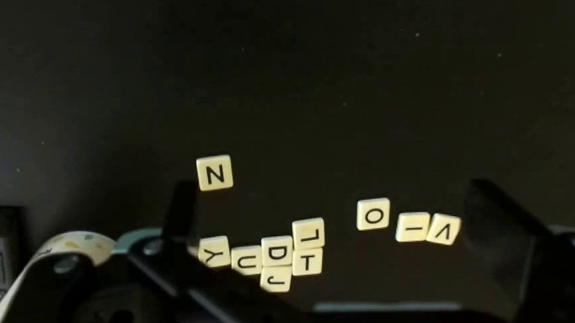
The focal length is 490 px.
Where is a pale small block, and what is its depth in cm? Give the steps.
Position in the image: (215, 165)
Edge pixels: (212, 156), (217, 189)
Size in the image = √((217 - 212)² + (189 - 156)²) = 33 px
Actual size ≈ 2.0 cm
Depth = focal length × actual size / size in the image = 490 × 2.0 / 33 = 29.7 cm
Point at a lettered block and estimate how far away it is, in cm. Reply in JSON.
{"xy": [308, 229], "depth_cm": 29.7}
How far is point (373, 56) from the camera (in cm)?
26.2
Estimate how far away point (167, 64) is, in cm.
25.2
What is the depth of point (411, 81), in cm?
27.0
